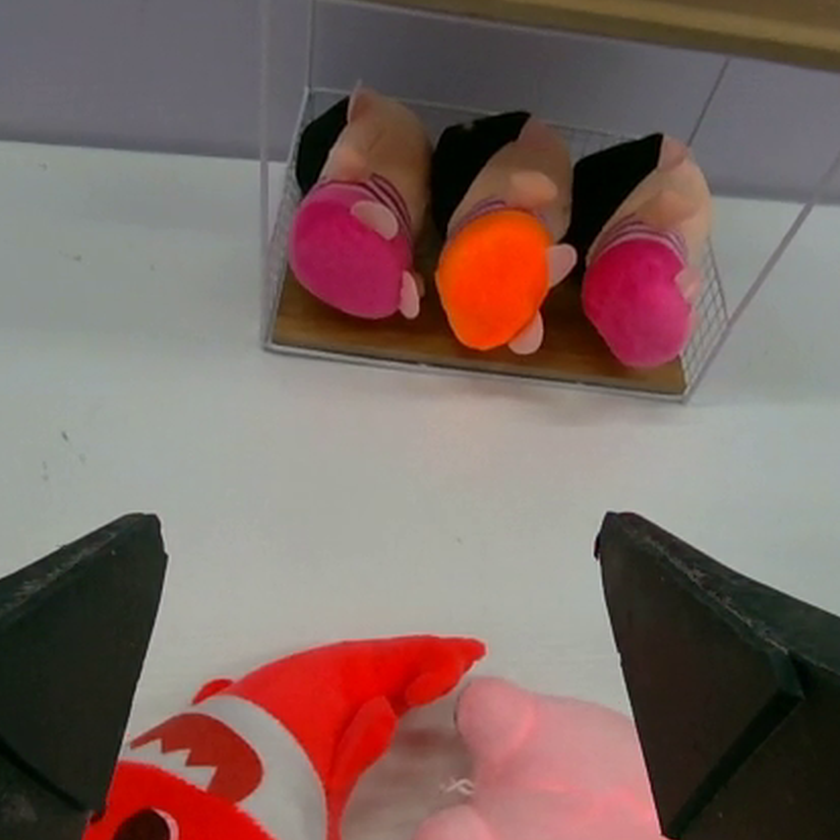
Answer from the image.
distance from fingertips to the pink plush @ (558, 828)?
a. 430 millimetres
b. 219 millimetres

b

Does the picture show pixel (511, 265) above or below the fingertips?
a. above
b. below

a

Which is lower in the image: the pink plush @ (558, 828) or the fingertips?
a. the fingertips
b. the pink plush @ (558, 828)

b

